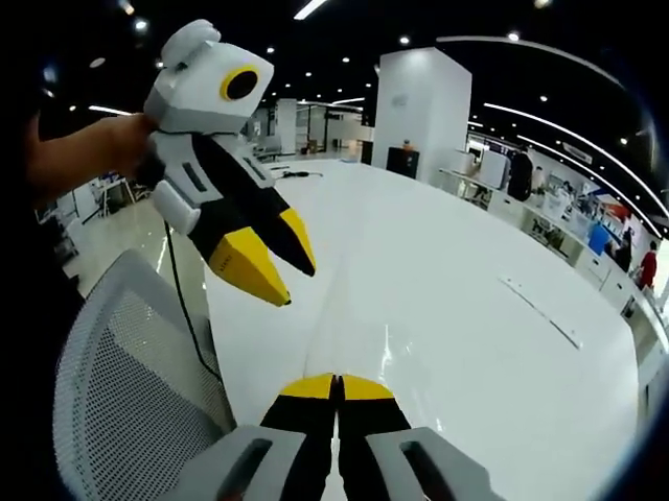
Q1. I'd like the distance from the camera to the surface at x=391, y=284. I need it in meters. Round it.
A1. 0.40 meters

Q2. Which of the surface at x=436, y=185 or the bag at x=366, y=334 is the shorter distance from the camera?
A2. the bag at x=366, y=334

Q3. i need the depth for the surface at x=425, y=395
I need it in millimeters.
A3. 226 millimeters

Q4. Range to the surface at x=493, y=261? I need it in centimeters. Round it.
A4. 51 centimeters

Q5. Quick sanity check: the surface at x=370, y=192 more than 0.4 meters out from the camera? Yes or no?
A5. yes

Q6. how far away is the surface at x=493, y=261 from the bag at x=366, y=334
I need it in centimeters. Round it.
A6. 46 centimeters

